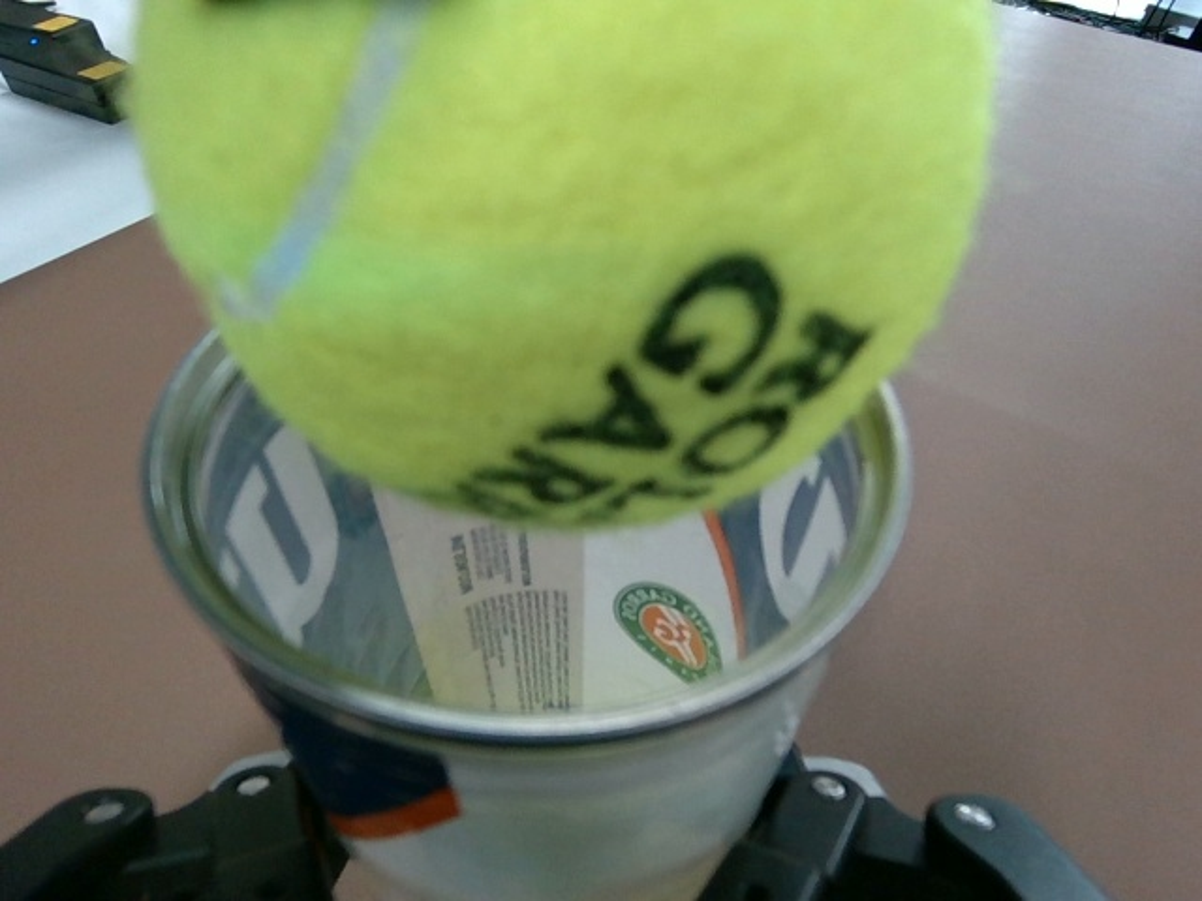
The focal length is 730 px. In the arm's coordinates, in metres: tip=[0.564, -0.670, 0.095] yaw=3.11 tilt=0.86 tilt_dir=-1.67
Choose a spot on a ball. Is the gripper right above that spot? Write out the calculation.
Ball: pixel (564, 244)
Going straight down, the gripper lands at: (555, 856)
Error right in the picture ≈ -0.001 m
Error up in the picture ≈ -0.018 m, ignoring height (the point only appears above the landing spot because of the viewpoint)
Picture right, in the arm's axes = (cos(yaw), sin(yaw)) = (cos(3.11), sin(3.11)) = (-1.000, 0.032)
Picture up, in the arm's axes = (-sin(yaw), cos(yaw)) = (-0.032, -1.000)
Move = error right × picture right + error up × picture up = -0.001 × (-1.000, 0.032) + (-0.018) × (-0.032, -1.000) = (0.002, 0.018) m
Target = tip + move = (0.564, -0.670) + (0.002, 0.018) = (0.566, -0.652) m
Length of the move = √(0.002² + 0.018²) = 0.018 m
Lined up (within 0.02 m)? 0.018 < 0.02, so yes
